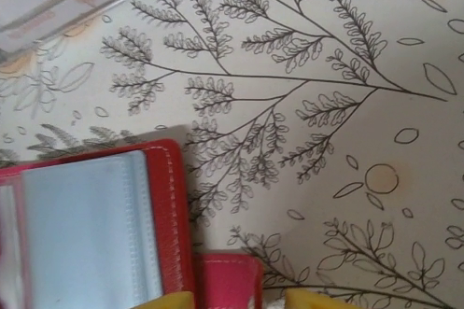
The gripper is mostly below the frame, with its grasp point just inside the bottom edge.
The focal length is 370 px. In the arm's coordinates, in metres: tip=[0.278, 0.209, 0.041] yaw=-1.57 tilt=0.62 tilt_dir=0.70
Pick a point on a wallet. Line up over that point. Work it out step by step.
Wallet: pixel (225, 281)
Where the gripper would land: (274, 279)
Error right in the image ≈ -0.017 m
Error up in the image ≈ -0.002 m
Image right, in the arm's axes = (cos(yaw), sin(yaw)) = (cos(-1.57), sin(-1.57)) = (0.001, -1.000)
Image up, in the arm's axes = (-sin(yaw), cos(yaw)) = (1.000, 0.001)
Move = error right × image right + error up × image up = -0.017 × (0.001, -1.000) + (-0.002) × (1.000, 0.001) = (-0.002, 0.017) m
New position = tip + move = (0.278, 0.209) + (-0.002, 0.017) = (0.276, 0.226) m
Distance to move = √((-0.002)² + 0.017²) = 0.017 m
Lined up before the move (within 0.02 m)? 0.017 < 0.02, so yes
